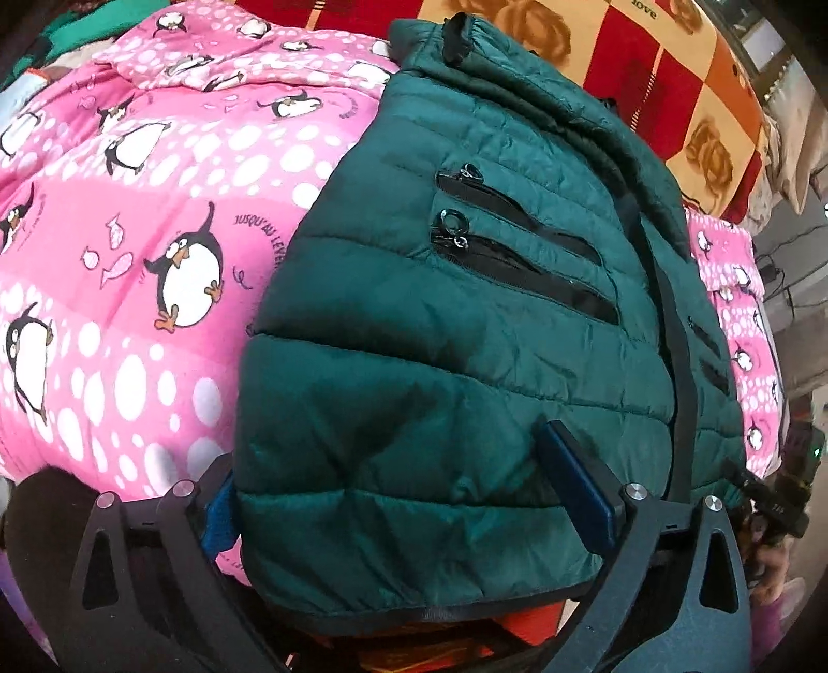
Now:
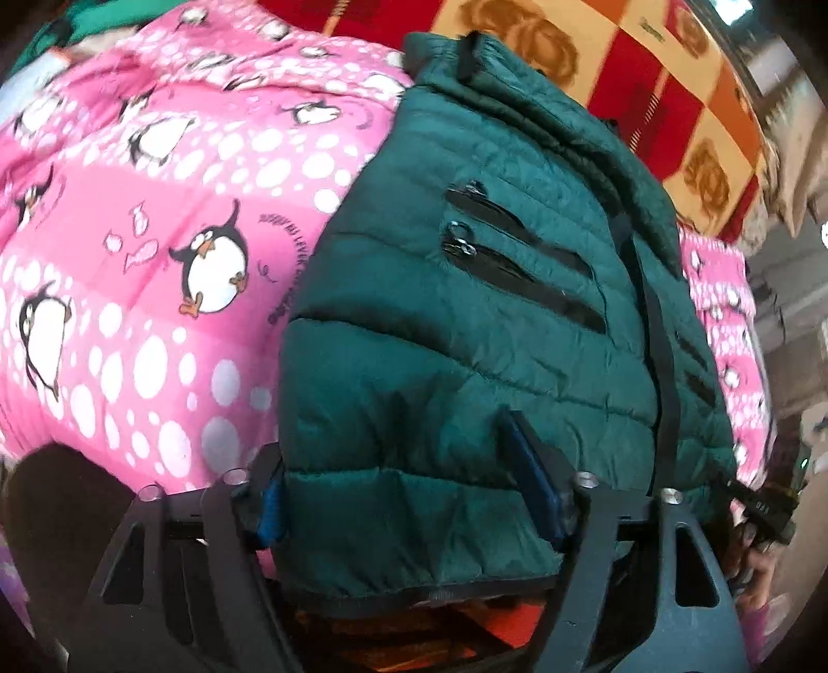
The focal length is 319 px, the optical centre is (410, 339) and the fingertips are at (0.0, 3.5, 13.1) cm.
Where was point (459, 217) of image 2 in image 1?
[451, 205]
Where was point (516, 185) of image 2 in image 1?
[513, 168]
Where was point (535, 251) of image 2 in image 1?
[537, 238]
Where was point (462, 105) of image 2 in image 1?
[452, 88]
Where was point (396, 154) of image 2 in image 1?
[381, 140]
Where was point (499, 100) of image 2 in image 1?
[490, 81]
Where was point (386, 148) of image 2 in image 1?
[370, 136]
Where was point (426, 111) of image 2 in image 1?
[413, 95]
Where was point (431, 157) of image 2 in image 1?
[420, 142]
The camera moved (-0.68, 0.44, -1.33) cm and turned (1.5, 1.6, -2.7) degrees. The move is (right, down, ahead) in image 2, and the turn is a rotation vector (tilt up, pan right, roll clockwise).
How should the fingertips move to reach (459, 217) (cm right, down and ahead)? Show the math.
Match in image 1: (451, 205)
Lens distortion: small
Corrected for the turn = (451, 205) rotated by (-1.5, -1.6, 2.7) degrees = (448, 217)
Shift in x = 448 − 459 = -11 px
Pixels from centre = 448 − 410 = 38 px
Depth = (focal length × move right − pixels from centre × move ahead) ÷ shift = (319 × (-0.68) − 38 × (-1.33)) ÷ (-11) = (-216.92 − (-50.54)) ÷ (-11) = -166.38 ÷ (-11) = 15.1 cm
Right of the camera ≈ 2.5 cm
Down from the camera ≈ -6.1 cm
From the fingertips = (right, down, depth) − fingertips = (2.5, -6.1, 15.1) − (0.0, 3.5, 13.1) = (2.5, -9.6, 2.0) cm
Between the fingers? no
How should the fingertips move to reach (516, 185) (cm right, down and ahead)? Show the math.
Match in image 1: (513, 168)
Lens distortion: too large to triangulate
Depth ≈ 18.6 cm
Right of the camera ≈ 7.0 cm
Down from the camera ≈ -10.2 cm
From the fingertips = (right, down, depth) − fingertips = (7.0, -10.2, 18.6) − (0.0, 3.5, 13.1) = (7.0, -13.7, 5.5) cm
Between the fingers? no
